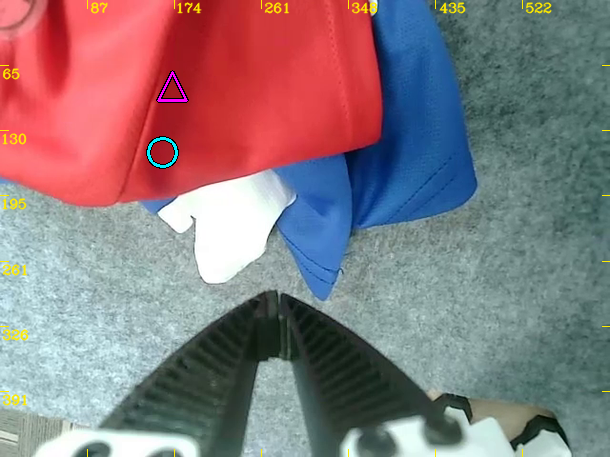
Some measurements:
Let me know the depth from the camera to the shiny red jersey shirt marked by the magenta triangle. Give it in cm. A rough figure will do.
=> 12
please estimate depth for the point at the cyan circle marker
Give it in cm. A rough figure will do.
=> 12
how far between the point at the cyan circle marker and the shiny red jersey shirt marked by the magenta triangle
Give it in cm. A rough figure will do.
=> 2
